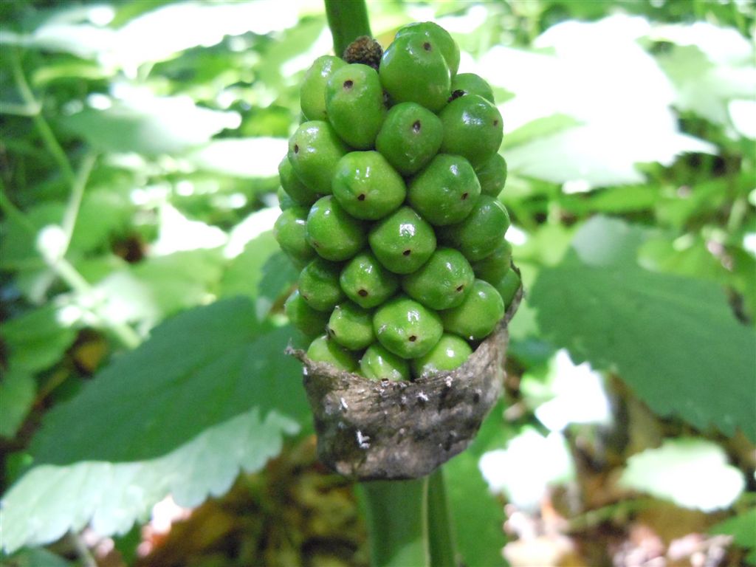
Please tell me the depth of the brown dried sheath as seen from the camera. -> about 13.1cm
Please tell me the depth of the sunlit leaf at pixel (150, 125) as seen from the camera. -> about 23.8cm
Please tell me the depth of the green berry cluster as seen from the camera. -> about 13.2cm
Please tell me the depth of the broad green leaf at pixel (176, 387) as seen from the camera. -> about 18.5cm
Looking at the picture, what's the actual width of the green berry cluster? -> about 3.5cm
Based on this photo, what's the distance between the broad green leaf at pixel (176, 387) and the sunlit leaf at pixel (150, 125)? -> about 8.8cm
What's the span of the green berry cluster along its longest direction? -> about 5.4cm
